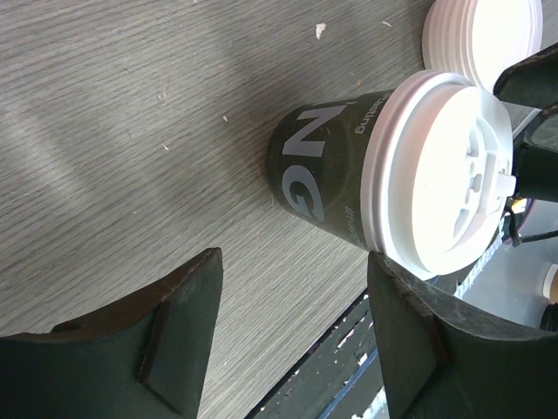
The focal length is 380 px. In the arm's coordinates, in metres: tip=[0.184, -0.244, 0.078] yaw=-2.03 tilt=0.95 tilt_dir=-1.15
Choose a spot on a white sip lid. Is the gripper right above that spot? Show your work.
White sip lid: pixel (439, 182)
Going straight down, the gripper lands at: (210, 226)
Offset right in the image ≈ 0.042 m
Offset up in the image ≈ 0.030 m
Image right, in the arm's axes = (cos(yaw), sin(yaw)) = (cos(-2.03), sin(-2.03)) = (-0.443, -0.896)
Image up, in the arm's axes = (-sin(yaw), cos(yaw)) = (0.896, -0.443)
Move = offset right · image right + offset up · image up = 0.042 · (-0.443, -0.896) + 0.030 · (0.896, -0.443) = (0.008, -0.051) m
Goal = tip + move = (0.184, -0.244) + (0.008, -0.051) = (0.192, -0.295) m
Distance to move = √(0.008² + (-0.051)²) = 0.052 m
Lined up (within 0.02 m)? 0.052 ≥ 0.02, so no
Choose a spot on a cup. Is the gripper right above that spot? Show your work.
Cup: pixel (388, 161)
Going straight down, the gripper lands at: (210, 226)
Offset right in the image ≈ 0.021 m
Offset up in the image ≈ 0.038 m
Image right, in the arm's axes = (cos(yaw), sin(yaw)) = (cos(-2.03), sin(-2.03)) = (-0.443, -0.896)
Image up, in the arm's axes = (-sin(yaw), cos(yaw)) = (0.896, -0.443)
Move = offset right · image right + offset up · image up = 0.021 · (-0.443, -0.896) + 0.038 · (0.896, -0.443) = (0.025, -0.036) m
Goal = tip + move = (0.184, -0.244) + (0.025, -0.036) = (0.209, -0.280) m
Distance to move = √(0.025² + (-0.036)²) = 0.044 m
Lined up (within 0.02 m)? 0.044 ≥ 0.02, so no
